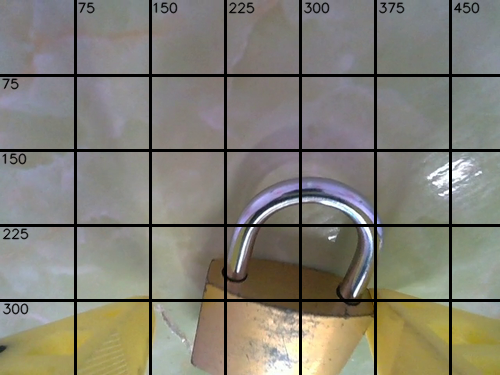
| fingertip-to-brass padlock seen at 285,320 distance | 0.6 inches |
